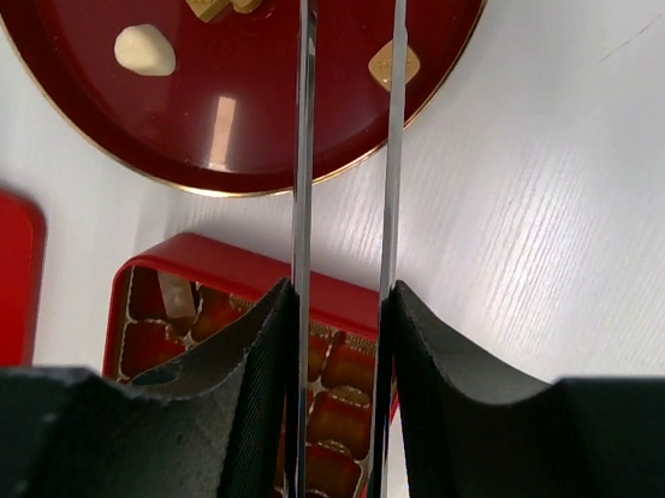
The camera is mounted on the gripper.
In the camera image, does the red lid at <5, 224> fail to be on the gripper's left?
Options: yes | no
no
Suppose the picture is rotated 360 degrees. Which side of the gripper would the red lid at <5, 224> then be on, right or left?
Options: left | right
left
